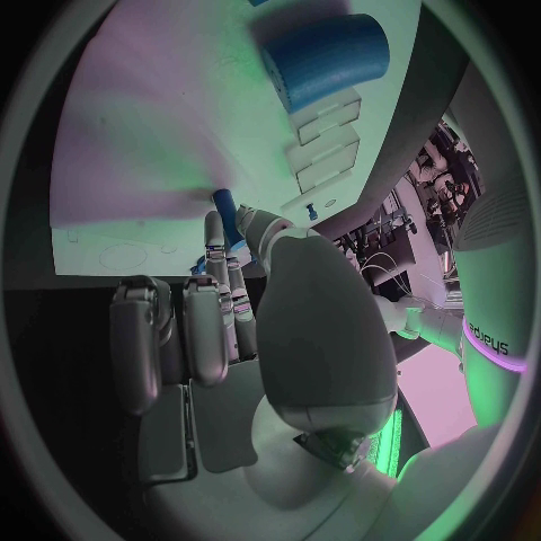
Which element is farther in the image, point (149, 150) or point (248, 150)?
point (248, 150)

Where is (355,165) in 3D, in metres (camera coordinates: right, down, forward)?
(0.123, -0.116, 0.170)

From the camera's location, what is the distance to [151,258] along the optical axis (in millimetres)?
181

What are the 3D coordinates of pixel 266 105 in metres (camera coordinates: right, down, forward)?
(0.000, -0.087, 0.078)

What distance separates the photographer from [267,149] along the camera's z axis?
0.112 metres

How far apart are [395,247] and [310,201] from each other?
4.938ft

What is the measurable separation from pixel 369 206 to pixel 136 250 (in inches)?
22.14

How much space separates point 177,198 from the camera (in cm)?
11.3

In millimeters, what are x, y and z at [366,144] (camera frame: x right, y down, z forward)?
(122, -122, 137)

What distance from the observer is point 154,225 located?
0.401 feet

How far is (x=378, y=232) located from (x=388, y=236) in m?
0.114

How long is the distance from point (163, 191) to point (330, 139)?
140 millimetres

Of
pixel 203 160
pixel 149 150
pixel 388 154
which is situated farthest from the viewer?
pixel 388 154

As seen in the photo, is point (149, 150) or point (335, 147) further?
point (335, 147)

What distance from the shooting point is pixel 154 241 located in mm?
141

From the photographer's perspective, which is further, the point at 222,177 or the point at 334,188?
the point at 334,188

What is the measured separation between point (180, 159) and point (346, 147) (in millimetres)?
137

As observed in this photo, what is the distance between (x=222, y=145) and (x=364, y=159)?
0.190 m

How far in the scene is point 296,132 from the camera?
0.093 meters

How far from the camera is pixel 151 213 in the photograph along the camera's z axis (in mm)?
108

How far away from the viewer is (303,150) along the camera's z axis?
114mm

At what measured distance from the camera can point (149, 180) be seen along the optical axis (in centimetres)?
8.3

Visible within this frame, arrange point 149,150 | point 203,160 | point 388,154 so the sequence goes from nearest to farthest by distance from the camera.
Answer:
point 149,150
point 203,160
point 388,154
